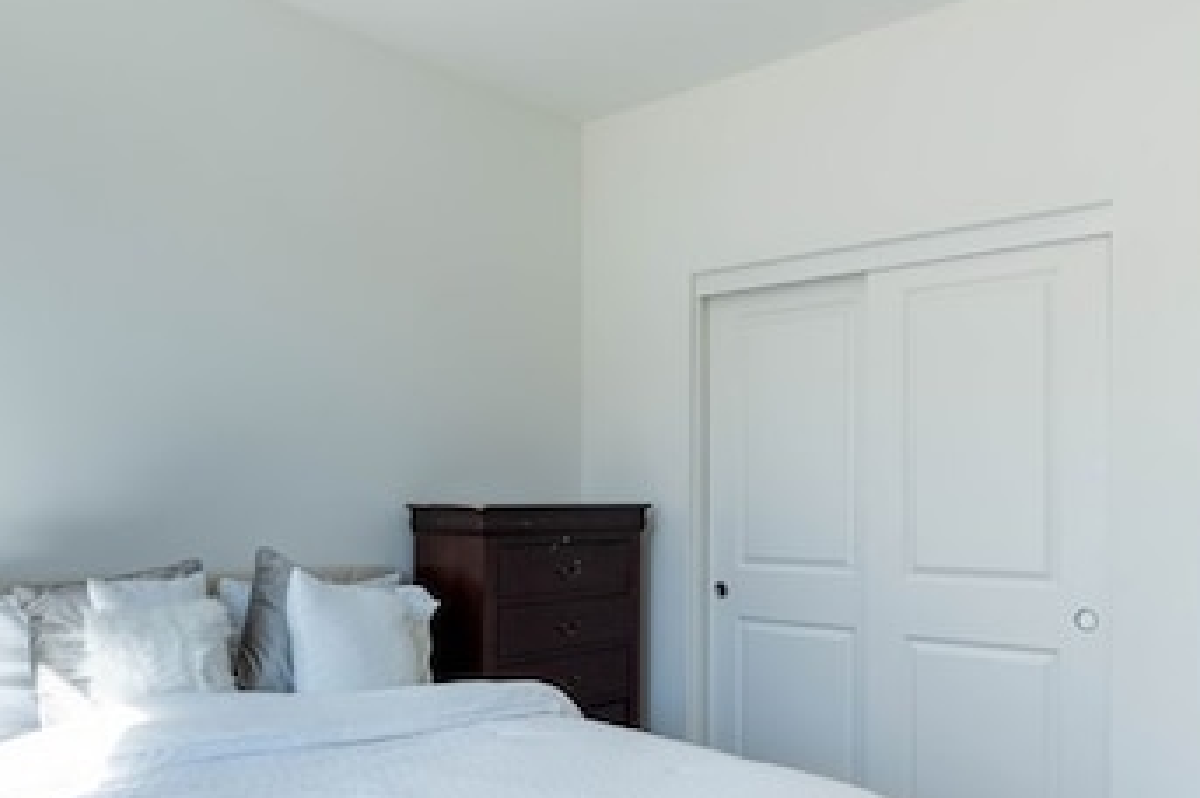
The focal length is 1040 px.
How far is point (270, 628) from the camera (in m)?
2.689
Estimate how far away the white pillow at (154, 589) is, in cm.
238.7
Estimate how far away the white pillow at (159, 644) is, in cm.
229.5
